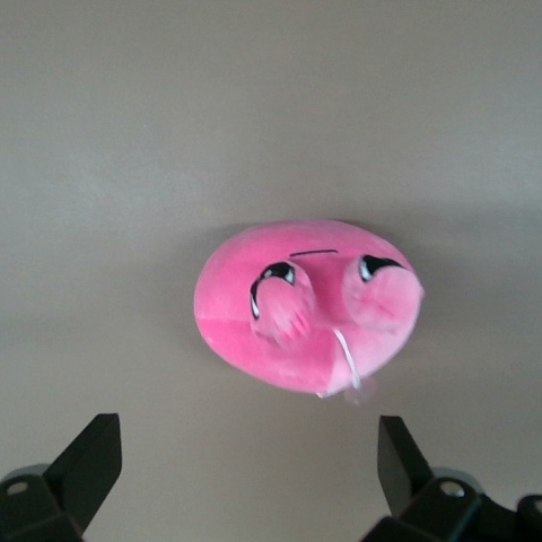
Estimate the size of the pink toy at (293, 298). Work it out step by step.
True span ~ 17.4 cm
Opposite edges: (203, 268), (407, 336)
Span in pixels = sqrt((407 - 203)**2 + (336 - 268)**2) = 215 px
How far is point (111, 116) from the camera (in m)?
0.419
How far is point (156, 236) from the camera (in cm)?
43.7
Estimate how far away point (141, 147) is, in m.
0.423
